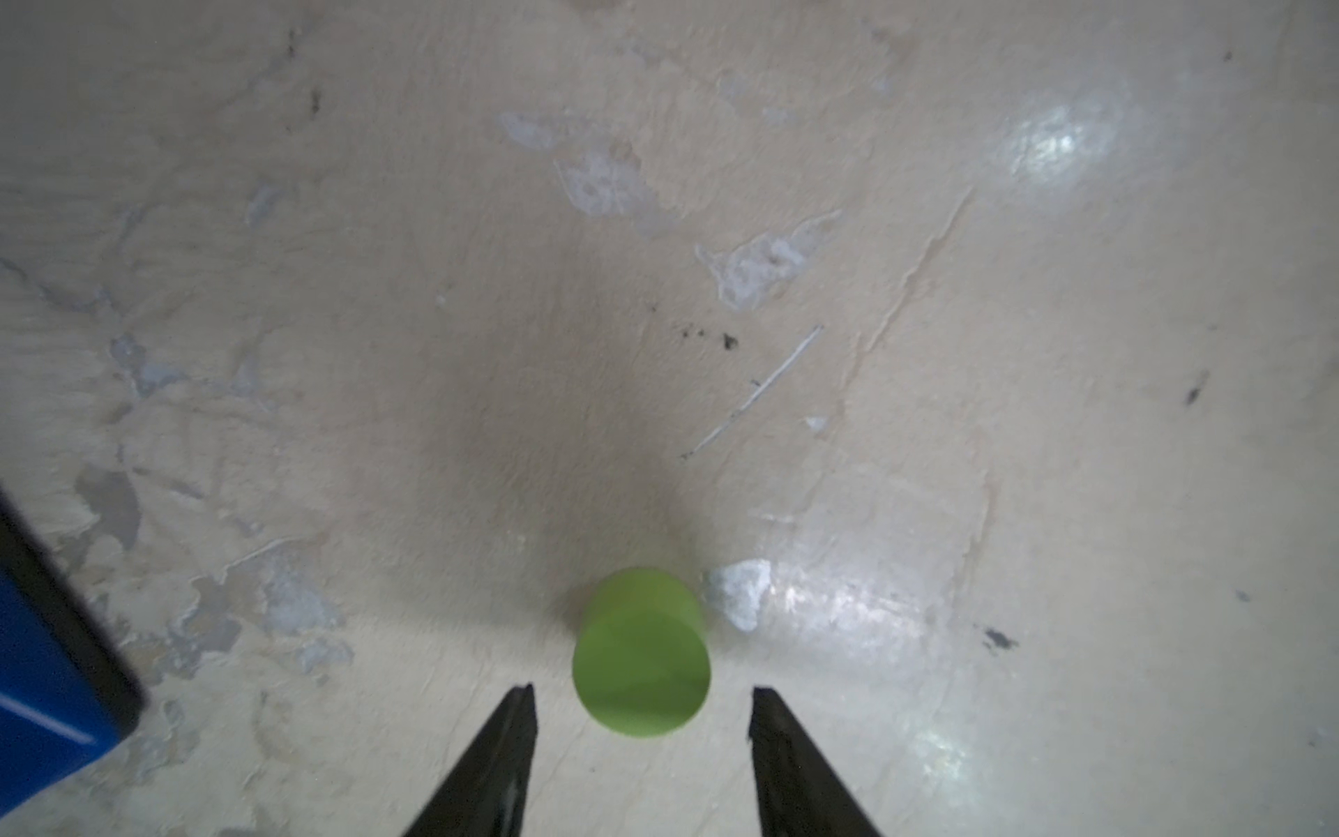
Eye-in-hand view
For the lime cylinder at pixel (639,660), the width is 2.8 centimetres.
